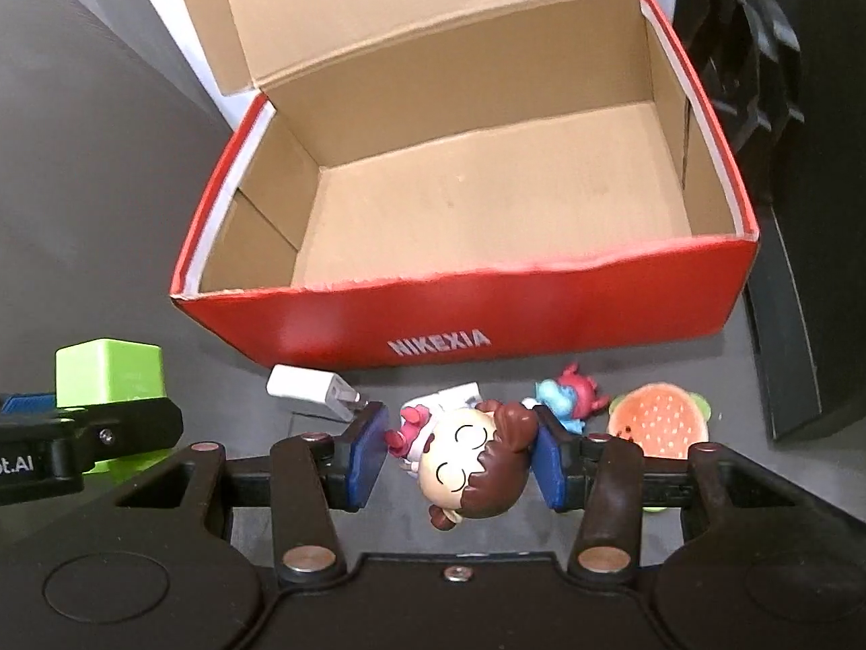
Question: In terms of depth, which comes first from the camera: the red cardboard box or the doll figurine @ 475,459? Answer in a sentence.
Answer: The doll figurine is closer.

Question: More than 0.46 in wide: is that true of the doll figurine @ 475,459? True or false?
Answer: True.

